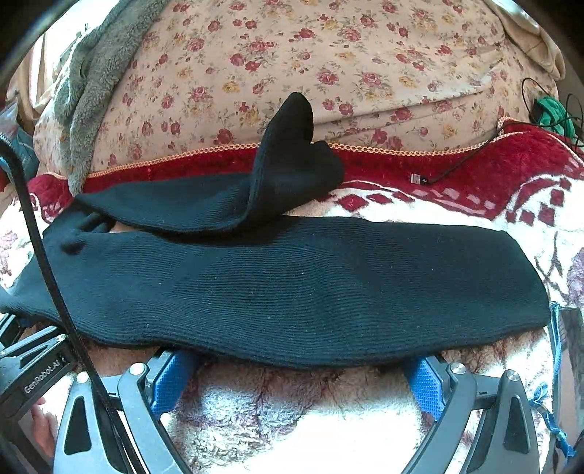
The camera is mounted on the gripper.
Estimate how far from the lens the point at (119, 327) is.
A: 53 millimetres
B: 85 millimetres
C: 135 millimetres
B
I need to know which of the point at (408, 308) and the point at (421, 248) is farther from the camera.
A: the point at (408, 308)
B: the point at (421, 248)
B
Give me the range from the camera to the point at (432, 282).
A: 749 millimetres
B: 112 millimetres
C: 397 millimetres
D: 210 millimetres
B
